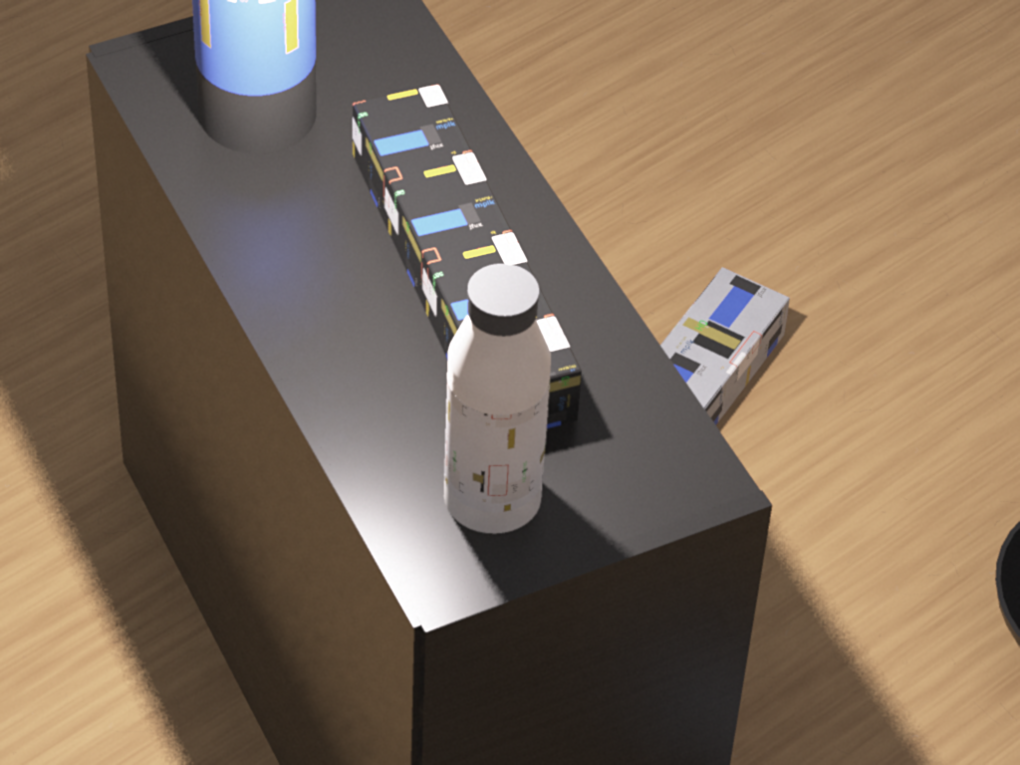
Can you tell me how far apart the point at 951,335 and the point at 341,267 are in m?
0.567

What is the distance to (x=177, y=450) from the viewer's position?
5.388 ft

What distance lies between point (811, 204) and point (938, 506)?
0.856 ft

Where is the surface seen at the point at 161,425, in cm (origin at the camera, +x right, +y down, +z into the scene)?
(-19.4, 2.4, 166.0)

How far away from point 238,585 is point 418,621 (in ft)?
1.029

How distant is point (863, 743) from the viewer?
167.8 cm

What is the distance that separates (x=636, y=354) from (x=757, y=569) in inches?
4.65

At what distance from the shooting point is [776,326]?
1.857 meters

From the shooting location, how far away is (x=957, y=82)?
204.7 centimetres

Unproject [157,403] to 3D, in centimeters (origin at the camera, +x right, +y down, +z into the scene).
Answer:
(-19.5, 1.2, 165.2)

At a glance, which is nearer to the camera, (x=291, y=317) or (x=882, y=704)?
(x=291, y=317)

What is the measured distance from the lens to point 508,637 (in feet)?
4.400

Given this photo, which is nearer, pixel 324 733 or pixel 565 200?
pixel 324 733

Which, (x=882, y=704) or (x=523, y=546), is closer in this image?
(x=523, y=546)

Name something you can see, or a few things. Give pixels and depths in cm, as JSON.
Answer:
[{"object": "bottle", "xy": [497, 403], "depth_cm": 128.0}]

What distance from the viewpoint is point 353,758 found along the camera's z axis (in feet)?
4.890

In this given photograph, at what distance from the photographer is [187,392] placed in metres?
1.575

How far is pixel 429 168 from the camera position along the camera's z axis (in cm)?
144.9
